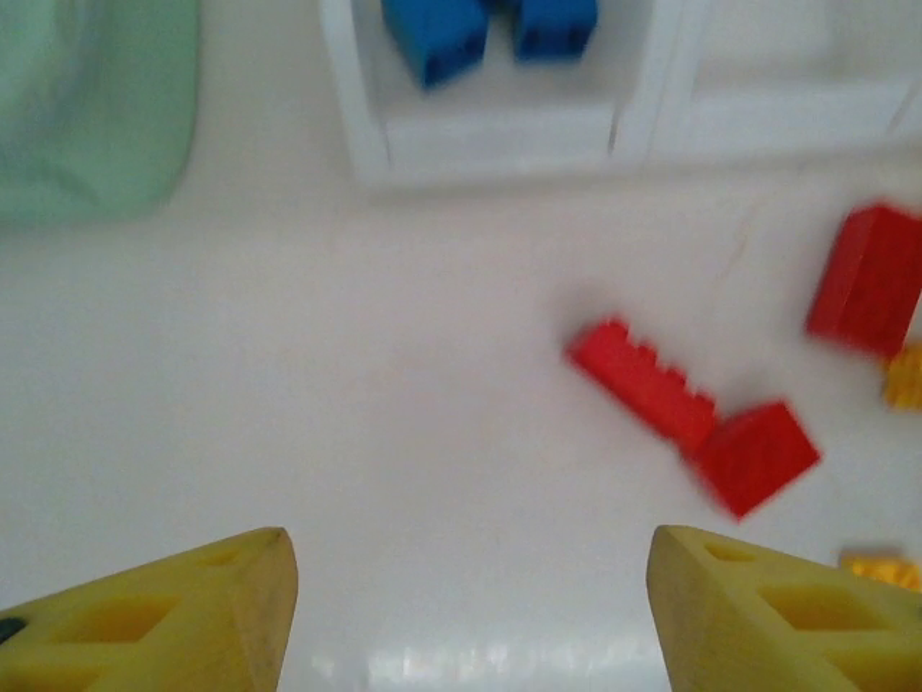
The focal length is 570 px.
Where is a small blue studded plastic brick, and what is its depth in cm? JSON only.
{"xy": [440, 35], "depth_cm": 22.7}
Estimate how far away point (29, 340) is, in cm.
24.9
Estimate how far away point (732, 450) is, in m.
0.24
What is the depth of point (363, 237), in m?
0.26
